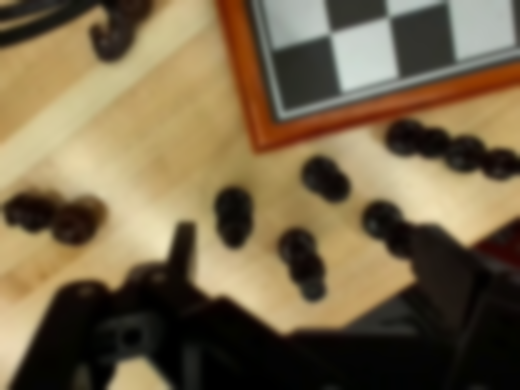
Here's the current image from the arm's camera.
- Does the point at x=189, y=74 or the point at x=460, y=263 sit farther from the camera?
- The point at x=189, y=74
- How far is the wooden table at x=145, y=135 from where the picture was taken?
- About 30 centimetres
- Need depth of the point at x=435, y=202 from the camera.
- About 32 centimetres
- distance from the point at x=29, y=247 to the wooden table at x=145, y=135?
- About 14 centimetres
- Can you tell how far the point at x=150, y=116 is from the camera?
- About 30 centimetres
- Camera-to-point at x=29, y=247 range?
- About 32 centimetres
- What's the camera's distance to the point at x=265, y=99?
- About 28 centimetres
